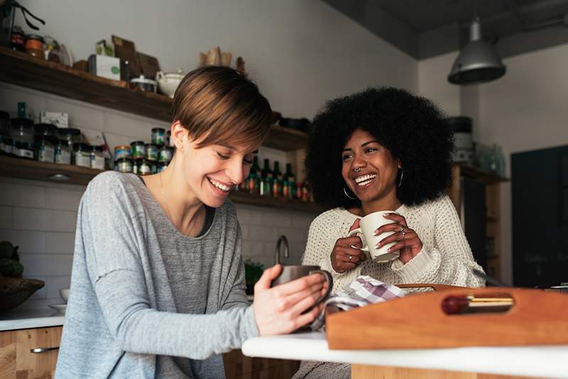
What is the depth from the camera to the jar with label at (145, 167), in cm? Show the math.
Edge pixels: (144, 158), (144, 175)
True span parallel to the image plane ≈ 8.7 cm
Span in the image = 175 - 158 = 17 px
Focal length ≈ 550 px
Depth = focal length · true span / span in the image = 550 · 8.7 / 17 = 281.5 cm
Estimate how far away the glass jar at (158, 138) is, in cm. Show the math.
Edge pixels: (158, 127), (158, 146)
True span parallel to the image plane ≈ 10.3 cm
Span in the image = 146 - 127 = 19 px
Depth = focal length · true span / span in the image = 550 · 10.3 / 19 = 298.2 cm
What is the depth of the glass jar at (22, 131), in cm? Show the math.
Edge pixels: (22, 117), (22, 142)
True span parallel to the image plane ≈ 11.0 cm
Span in the image = 142 - 117 = 25 px
Depth = focal length · true span / span in the image = 550 · 11.0 / 25 = 242.0 cm
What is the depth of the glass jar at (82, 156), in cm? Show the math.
Edge pixels: (81, 142), (81, 166)
True span parallel to the image plane ≈ 11.4 cm
Span in the image = 166 - 142 = 24 px
Depth = focal length · true span / span in the image = 550 · 11.4 / 24 = 261.2 cm
